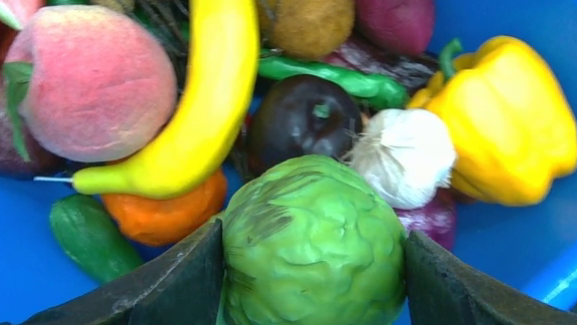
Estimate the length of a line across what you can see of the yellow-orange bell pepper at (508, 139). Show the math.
Actual size ≈ 9.3 cm
Edge pixels: (452, 41), (542, 199)
Size in the image = √((542 - 452)² + (199 - 41)²) = 182 px
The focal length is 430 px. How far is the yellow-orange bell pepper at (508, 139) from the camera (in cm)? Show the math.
Distance from the camera = focal length × actual size / size in the image = 430 × 9.3 / 182 = 22.0 cm
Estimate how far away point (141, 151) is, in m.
0.210
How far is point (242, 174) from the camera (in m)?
0.252
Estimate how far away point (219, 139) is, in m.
0.208
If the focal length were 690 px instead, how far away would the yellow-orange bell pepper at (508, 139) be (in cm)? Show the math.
Distance from the camera = focal length × actual size / size in the image = 690 × 9.3 / 182 = 35.3 cm
